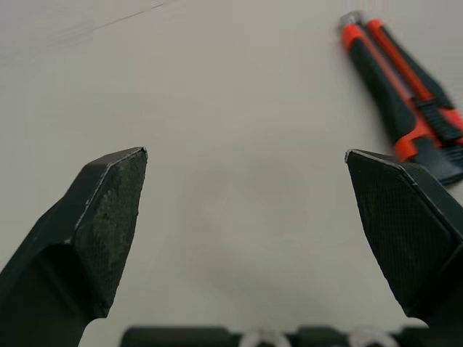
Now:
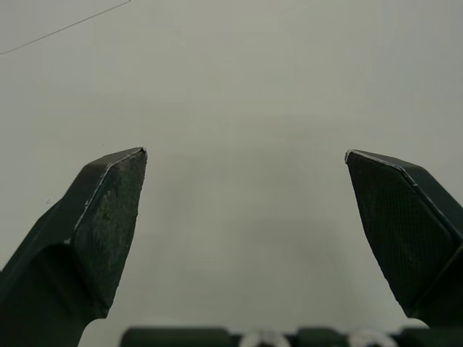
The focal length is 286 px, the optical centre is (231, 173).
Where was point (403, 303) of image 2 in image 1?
on the gripper
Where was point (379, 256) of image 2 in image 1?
on the gripper
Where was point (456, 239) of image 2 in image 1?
on the gripper
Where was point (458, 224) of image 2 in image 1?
on the gripper
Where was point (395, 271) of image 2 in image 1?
on the gripper
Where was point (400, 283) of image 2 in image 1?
on the gripper
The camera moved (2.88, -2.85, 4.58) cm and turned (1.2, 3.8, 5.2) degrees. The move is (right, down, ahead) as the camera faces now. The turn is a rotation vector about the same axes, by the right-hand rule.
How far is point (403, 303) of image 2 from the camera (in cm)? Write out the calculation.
Match in image 1: it moves with the camera, so can't triangulate
Estimated depth ≈ 6.7 cm
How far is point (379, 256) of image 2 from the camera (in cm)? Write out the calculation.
Match in image 1: it moves with the camera, so can't triangulate
Estimated depth ≈ 7.7 cm
